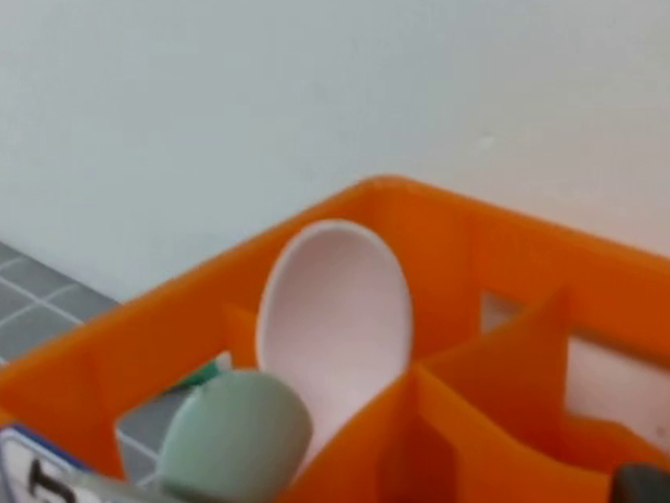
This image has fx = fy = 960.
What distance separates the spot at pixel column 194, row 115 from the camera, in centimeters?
41.4 centimeters or so.
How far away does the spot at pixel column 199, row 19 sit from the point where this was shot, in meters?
That's 0.388 meters.
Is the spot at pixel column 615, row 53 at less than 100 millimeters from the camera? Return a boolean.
False
